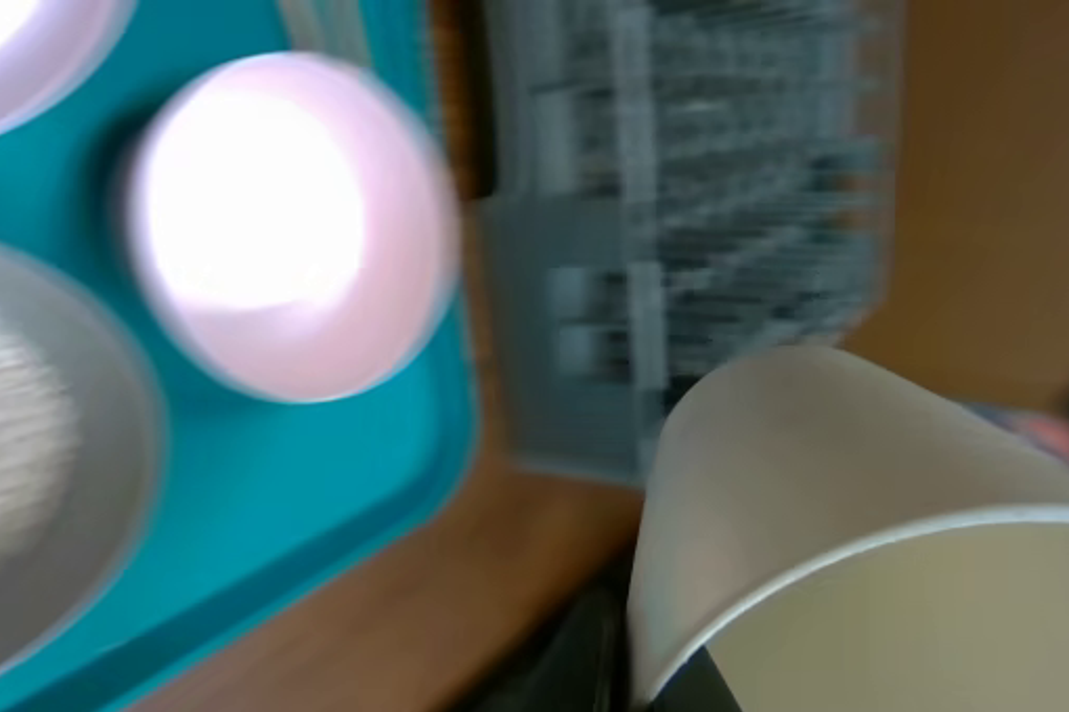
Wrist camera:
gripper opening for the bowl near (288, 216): 11.8 cm
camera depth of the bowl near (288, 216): 26.7 cm
